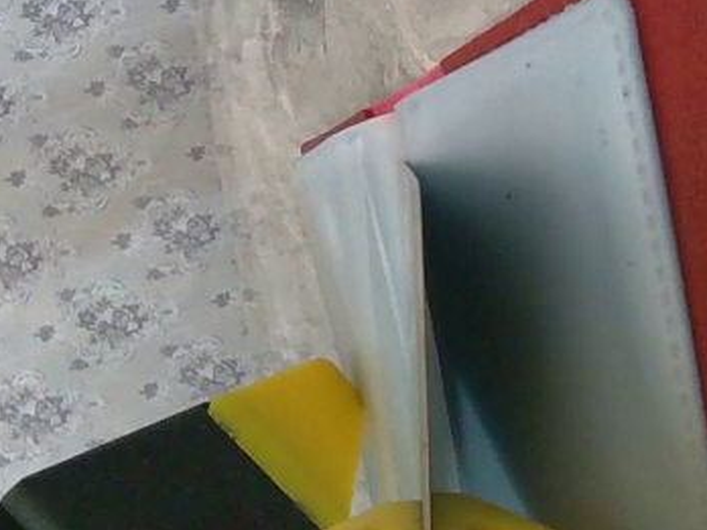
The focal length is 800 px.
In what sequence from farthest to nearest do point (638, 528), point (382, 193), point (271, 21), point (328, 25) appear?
point (271, 21) → point (328, 25) → point (382, 193) → point (638, 528)

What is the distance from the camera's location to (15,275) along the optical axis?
0.599 m

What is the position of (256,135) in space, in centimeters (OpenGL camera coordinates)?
(-4.0, 5.5, -33.7)

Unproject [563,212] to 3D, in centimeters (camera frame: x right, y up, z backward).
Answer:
(2.0, 0.5, -7.6)

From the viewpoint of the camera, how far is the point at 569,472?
87mm

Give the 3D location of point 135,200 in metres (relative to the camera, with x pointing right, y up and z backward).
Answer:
(-0.164, 0.050, -0.616)

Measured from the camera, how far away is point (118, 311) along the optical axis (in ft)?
2.023

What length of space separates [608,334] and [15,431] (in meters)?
0.604

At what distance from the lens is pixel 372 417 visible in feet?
0.523

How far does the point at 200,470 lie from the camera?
5.65 inches

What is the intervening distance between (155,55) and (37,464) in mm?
316

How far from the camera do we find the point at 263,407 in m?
0.153

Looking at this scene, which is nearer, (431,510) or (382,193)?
(431,510)

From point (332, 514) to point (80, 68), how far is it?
1.751 ft

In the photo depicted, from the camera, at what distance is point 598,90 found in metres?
0.066

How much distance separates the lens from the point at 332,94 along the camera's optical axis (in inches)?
7.49

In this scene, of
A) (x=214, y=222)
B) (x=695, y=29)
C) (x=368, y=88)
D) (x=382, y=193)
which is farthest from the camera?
(x=214, y=222)

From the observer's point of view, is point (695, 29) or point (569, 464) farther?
point (569, 464)

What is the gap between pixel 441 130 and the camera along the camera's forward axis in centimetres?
10.1

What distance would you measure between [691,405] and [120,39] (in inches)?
23.99

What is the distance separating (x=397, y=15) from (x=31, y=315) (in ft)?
1.748

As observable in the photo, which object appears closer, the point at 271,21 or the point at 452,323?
the point at 452,323

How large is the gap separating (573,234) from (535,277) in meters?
0.011
